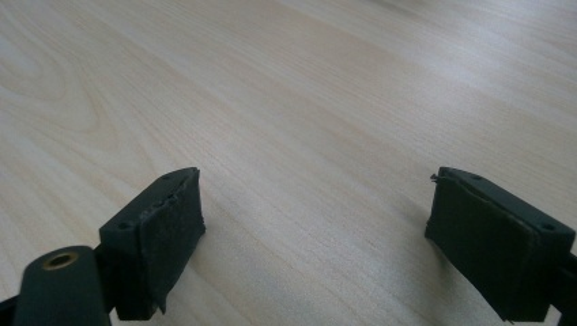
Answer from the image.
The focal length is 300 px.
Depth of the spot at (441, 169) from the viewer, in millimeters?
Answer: About 86 millimeters
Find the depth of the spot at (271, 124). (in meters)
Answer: About 0.131 meters
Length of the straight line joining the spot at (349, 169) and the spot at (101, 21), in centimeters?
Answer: About 17.2 centimeters
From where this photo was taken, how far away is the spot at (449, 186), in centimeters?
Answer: About 7.9 centimeters
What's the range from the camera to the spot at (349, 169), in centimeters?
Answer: About 11.8 centimeters
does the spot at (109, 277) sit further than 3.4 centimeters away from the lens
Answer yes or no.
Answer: Yes
